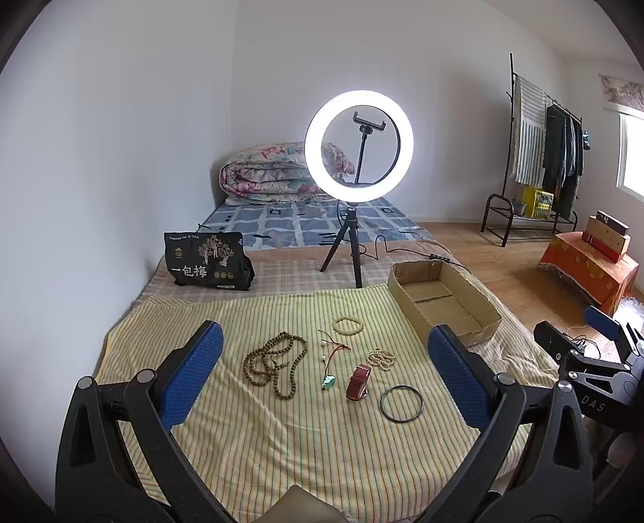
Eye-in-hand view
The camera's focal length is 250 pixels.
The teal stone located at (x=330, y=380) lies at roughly 36.8 cm from the camera.
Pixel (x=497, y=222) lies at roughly 205.7 cm from the camera.
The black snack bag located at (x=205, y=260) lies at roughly 56.4 cm from the camera.
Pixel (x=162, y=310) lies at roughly 48.4 cm from the camera.
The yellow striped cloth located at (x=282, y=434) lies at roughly 27.8 cm from the camera.
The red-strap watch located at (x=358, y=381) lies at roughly 31.7 cm from the camera.
